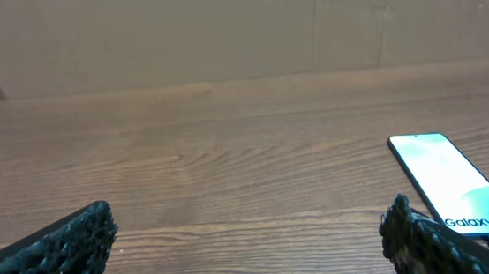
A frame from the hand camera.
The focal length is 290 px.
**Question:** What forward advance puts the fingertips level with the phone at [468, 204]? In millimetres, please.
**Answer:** 146 millimetres

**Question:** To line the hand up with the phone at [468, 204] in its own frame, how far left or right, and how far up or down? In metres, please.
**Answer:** Right: 0.215 metres, down: 0.133 metres

